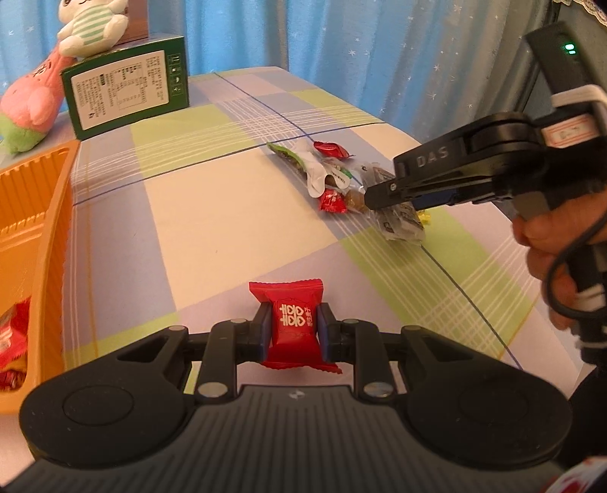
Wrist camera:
the point at <447, 283> depth: 23.0cm
the point at <400, 204> depth: 21.9cm
the point at <263, 41> depth: 62.3cm
the point at <426, 191> depth: 16.4cm
